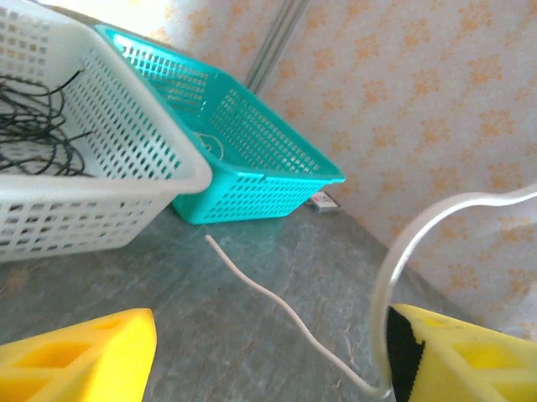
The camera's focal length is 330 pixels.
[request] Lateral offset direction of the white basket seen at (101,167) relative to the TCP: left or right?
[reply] left
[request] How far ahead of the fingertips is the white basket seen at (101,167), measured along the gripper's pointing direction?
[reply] About 10.3 inches, forward only.
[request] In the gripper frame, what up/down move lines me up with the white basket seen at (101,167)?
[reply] It's 1.9 inches down in the gripper's frame.
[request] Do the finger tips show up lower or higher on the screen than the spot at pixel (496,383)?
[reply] The finger tips are higher in the picture.
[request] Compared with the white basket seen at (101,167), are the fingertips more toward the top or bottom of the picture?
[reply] The fingertips are nearer the bottom of the picture than the white basket seen at (101,167).
